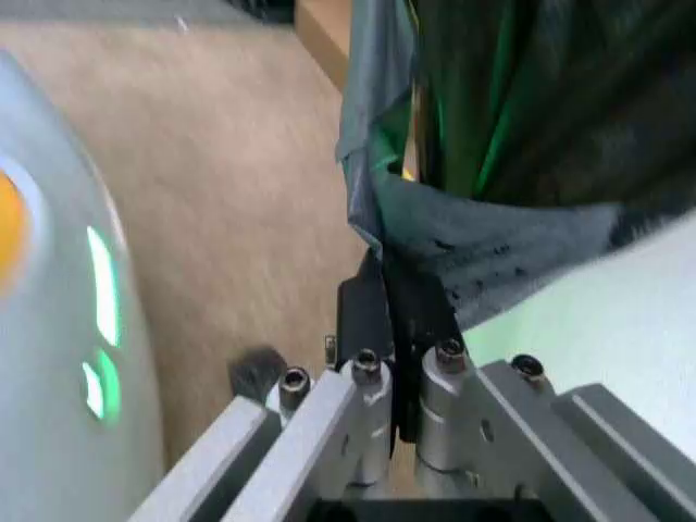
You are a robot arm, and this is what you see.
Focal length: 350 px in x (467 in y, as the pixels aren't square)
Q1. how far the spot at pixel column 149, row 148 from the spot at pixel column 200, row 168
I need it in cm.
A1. About 7.8 centimetres

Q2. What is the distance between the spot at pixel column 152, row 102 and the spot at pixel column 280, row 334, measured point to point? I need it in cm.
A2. About 36.1 centimetres

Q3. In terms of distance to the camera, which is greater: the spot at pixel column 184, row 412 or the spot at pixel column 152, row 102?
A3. The spot at pixel column 152, row 102

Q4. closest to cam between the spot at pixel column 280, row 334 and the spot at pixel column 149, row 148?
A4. The spot at pixel column 280, row 334

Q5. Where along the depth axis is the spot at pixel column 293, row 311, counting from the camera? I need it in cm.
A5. About 42.0 centimetres

